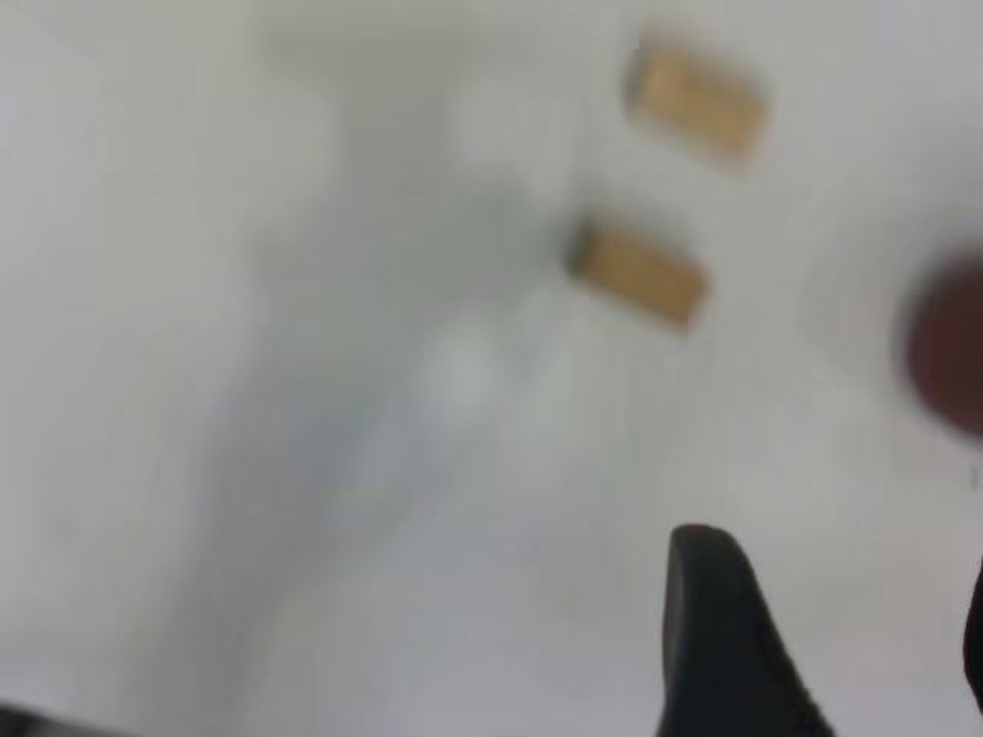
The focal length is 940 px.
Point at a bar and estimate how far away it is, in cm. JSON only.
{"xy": [699, 100], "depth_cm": 47.3}
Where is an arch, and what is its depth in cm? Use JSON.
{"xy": [638, 275], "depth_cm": 45.9}
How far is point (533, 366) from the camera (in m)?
0.492
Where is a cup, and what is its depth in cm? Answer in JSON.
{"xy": [945, 346], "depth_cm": 48.9}
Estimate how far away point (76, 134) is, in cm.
44.7
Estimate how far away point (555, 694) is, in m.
0.524
